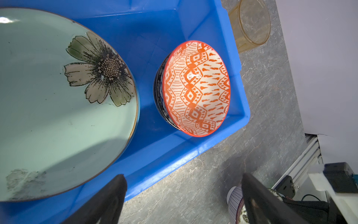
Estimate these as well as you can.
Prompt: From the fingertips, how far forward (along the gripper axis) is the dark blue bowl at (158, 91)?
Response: 9.0 cm.

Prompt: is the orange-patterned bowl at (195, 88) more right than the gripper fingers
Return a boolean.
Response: True

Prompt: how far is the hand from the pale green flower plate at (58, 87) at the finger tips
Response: 18.5 cm.

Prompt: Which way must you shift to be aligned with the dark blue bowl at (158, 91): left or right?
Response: Left.

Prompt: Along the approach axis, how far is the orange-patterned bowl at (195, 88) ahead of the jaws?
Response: 14.9 cm.

